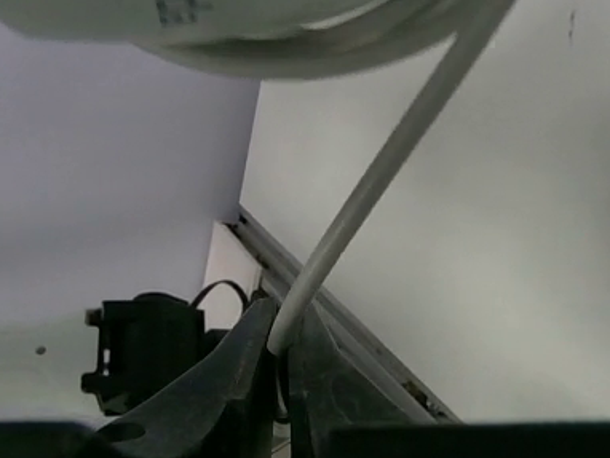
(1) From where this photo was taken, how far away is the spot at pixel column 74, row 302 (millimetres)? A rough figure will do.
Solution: 738 mm
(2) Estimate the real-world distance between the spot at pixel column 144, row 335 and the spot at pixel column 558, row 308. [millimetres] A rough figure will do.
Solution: 286 mm
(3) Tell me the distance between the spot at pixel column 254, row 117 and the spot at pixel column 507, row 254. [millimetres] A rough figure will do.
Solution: 433 mm
